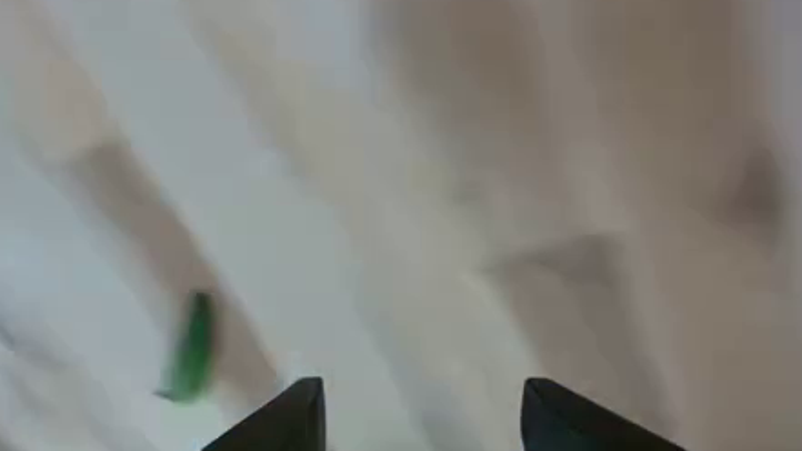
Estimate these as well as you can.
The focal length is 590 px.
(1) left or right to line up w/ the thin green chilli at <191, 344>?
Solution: Left
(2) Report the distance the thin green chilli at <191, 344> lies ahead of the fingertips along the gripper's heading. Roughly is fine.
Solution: Approximately 12 centimeters
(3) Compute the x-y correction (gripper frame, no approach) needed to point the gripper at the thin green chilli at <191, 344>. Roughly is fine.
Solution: Left 8 centimeters, down 4 centimeters
